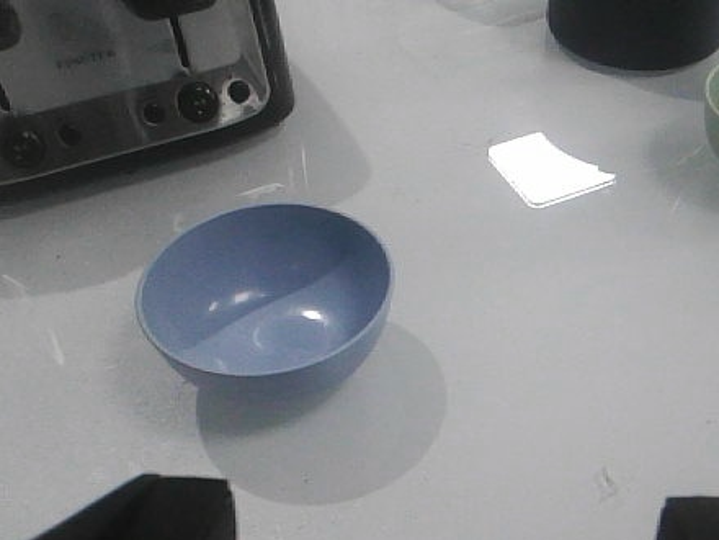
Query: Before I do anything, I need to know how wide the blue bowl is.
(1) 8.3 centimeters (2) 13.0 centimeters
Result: 2
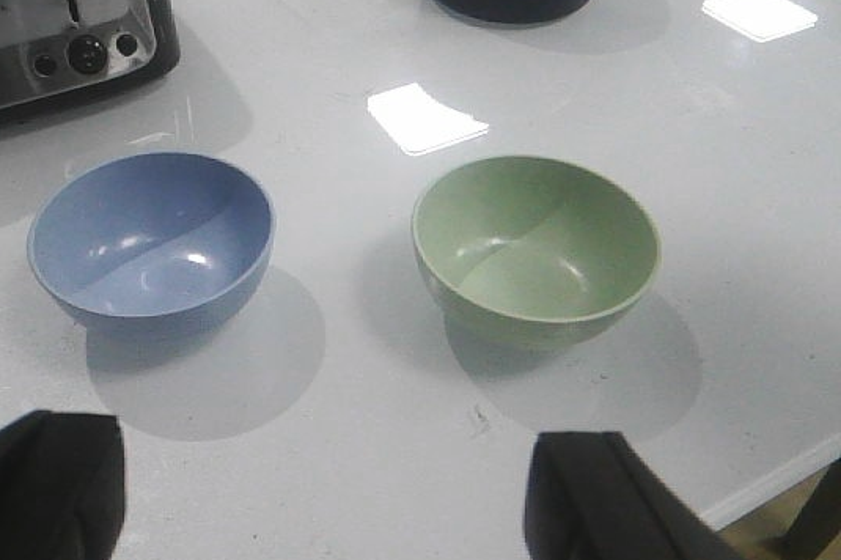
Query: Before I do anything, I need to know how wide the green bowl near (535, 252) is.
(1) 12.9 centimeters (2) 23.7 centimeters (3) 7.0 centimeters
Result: 1
